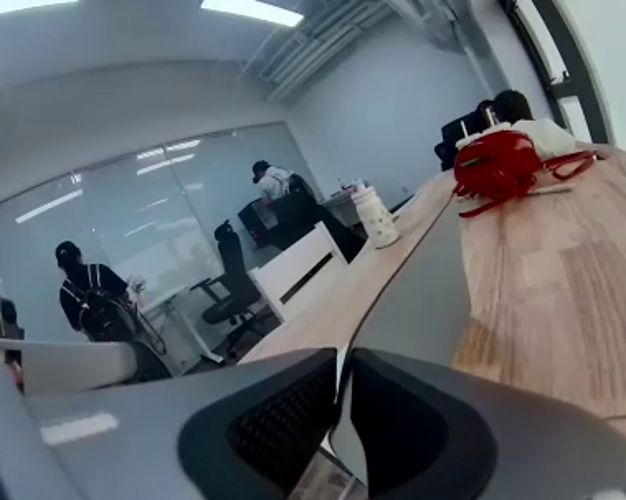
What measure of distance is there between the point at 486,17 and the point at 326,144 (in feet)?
9.58

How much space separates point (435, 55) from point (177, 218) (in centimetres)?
367.2

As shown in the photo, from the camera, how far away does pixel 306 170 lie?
4.16 metres

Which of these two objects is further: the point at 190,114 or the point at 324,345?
the point at 190,114

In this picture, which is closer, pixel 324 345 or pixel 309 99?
pixel 324 345

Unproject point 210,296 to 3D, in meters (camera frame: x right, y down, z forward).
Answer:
(-1.056, 0.482, 2.516)

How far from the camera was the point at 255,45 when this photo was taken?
2884mm

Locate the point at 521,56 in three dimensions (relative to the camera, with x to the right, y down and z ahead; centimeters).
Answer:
(164.3, -154.6, 122.6)

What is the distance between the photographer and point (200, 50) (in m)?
2.54

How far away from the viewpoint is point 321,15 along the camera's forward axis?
241.3cm

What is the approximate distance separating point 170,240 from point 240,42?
107.75 inches

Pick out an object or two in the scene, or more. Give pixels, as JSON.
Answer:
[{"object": "thin cover", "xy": [407, 287]}]

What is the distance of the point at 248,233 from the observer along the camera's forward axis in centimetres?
312.2

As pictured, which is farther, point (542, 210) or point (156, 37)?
point (156, 37)

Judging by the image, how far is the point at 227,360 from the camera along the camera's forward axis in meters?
2.21

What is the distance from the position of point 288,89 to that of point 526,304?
4275mm

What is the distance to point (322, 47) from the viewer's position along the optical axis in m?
2.70

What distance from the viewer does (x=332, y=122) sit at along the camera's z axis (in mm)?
3631
